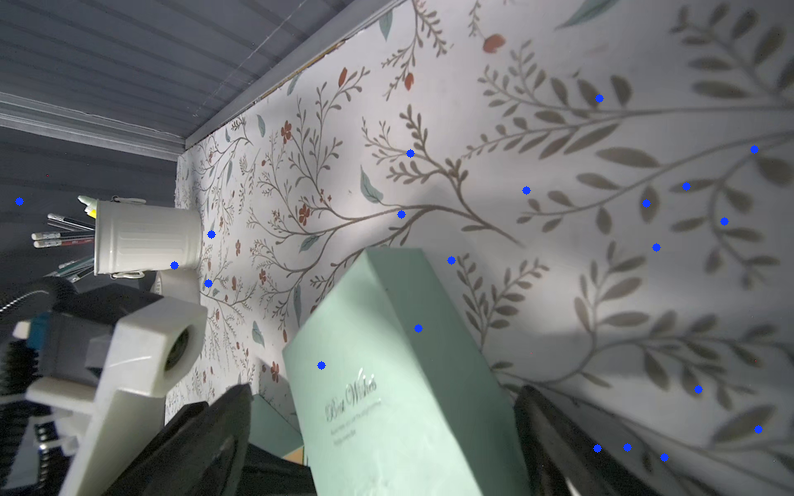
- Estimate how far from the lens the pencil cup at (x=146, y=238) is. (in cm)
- approximately 37.6 cm
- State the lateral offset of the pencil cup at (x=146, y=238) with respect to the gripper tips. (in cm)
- left: 32.5 cm
